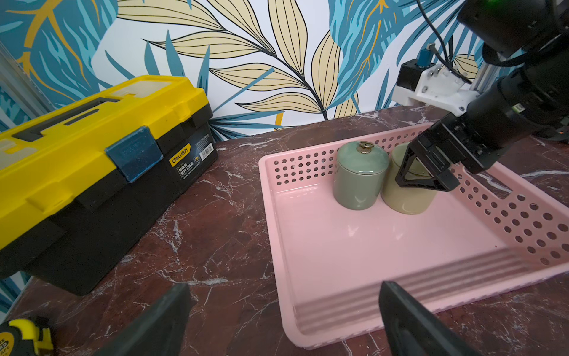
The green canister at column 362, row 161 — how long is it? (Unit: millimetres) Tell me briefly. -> Taking its longest dimension, the green canister at column 362, row 161 measures about 109 mm.
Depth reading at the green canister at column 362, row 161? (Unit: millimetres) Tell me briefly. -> The green canister at column 362, row 161 lies at roughly 303 mm from the camera.
